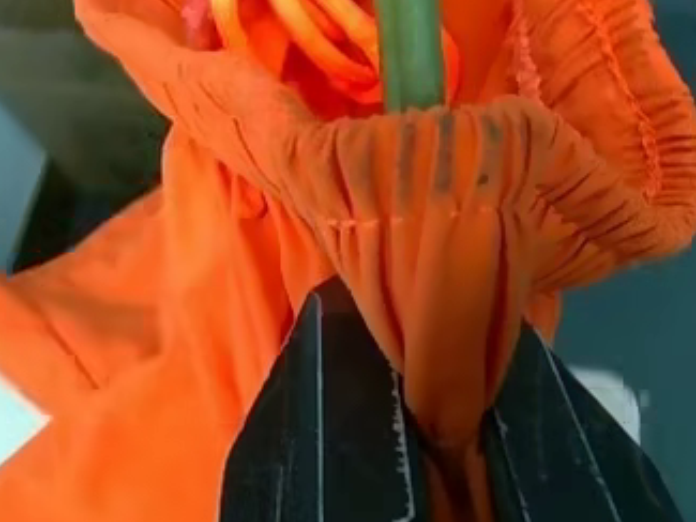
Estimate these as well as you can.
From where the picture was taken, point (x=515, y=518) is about 63 mm away.
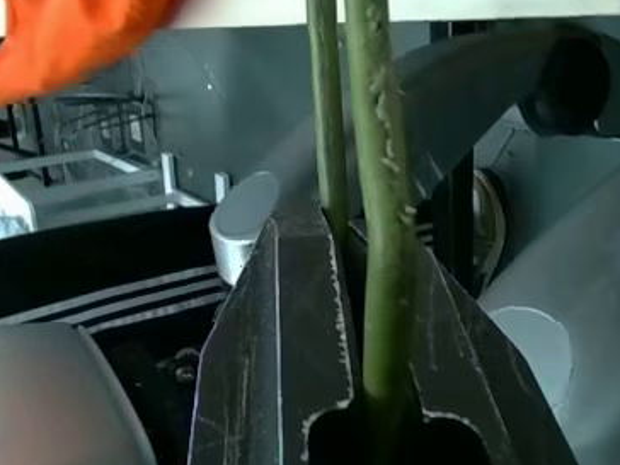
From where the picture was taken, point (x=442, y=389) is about 62 mm away.
